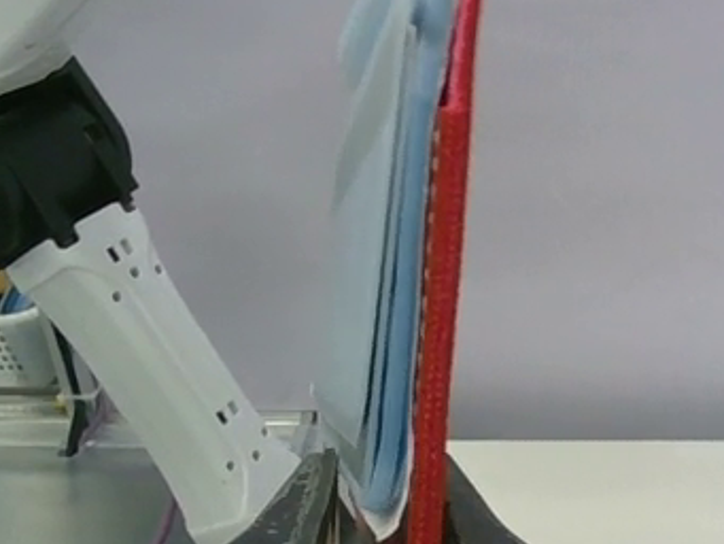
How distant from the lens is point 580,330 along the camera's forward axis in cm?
79.9

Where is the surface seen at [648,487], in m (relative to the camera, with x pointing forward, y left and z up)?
(0.735, -0.236, -0.177)

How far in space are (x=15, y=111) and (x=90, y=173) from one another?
1.76 inches

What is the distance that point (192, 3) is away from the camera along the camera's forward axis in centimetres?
72.2

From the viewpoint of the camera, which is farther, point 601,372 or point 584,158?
point 601,372

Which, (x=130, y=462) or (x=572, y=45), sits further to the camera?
(x=130, y=462)

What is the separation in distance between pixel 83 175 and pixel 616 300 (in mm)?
480

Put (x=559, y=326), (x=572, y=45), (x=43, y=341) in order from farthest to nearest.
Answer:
(x=43, y=341) > (x=559, y=326) > (x=572, y=45)

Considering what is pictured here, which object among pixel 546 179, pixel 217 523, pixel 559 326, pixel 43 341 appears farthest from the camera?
pixel 43 341

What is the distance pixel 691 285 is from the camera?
76.7 cm

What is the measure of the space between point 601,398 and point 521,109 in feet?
0.912

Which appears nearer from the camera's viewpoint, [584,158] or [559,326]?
[584,158]

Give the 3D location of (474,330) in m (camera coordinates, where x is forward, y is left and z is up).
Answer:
(0.813, -0.101, -0.053)

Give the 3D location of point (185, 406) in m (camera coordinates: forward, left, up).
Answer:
(0.488, 0.094, -0.073)

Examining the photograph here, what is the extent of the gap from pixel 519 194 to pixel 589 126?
3.01 inches

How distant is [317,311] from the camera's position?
32.62 inches

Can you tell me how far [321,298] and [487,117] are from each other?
0.711 feet

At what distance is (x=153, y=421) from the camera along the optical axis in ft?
1.613

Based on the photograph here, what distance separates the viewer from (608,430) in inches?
33.09

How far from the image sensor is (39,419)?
89.6 cm

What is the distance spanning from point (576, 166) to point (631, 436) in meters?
0.268

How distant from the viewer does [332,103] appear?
29.12 inches

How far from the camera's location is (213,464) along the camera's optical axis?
0.492 meters
